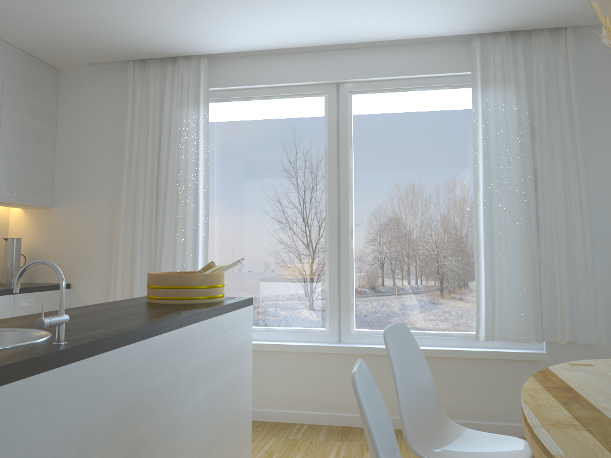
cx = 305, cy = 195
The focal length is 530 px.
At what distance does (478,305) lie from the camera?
3.53 m

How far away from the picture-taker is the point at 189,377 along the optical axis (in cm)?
199

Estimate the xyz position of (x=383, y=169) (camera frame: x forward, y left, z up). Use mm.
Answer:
(3881, -572, 196)

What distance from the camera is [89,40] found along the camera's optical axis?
12.4 ft

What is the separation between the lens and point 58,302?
401 cm

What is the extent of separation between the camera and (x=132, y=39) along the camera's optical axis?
377cm

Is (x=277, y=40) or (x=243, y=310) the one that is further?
(x=277, y=40)

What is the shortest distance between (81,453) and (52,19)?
2.99 m

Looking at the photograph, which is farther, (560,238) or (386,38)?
(386,38)

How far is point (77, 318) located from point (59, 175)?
2734mm

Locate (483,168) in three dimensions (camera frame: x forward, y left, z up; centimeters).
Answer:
(358, -120, 18)

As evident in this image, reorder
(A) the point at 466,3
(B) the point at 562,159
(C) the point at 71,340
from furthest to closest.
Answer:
(B) the point at 562,159 → (A) the point at 466,3 → (C) the point at 71,340

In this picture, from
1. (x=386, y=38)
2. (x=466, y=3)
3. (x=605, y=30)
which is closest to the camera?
(x=605, y=30)

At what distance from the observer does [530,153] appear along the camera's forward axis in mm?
3515

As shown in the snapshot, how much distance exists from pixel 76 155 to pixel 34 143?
1.04ft

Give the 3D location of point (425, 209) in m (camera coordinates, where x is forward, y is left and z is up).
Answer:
(3.79, -0.86, -0.10)

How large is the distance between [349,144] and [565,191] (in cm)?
150

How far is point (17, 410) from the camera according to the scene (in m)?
1.12

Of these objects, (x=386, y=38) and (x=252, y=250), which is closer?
(x=386, y=38)

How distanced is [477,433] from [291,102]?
2.70 metres

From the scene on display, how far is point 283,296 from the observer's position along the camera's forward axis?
12.9 ft

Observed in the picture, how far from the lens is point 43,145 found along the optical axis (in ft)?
13.7

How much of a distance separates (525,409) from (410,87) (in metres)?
2.75
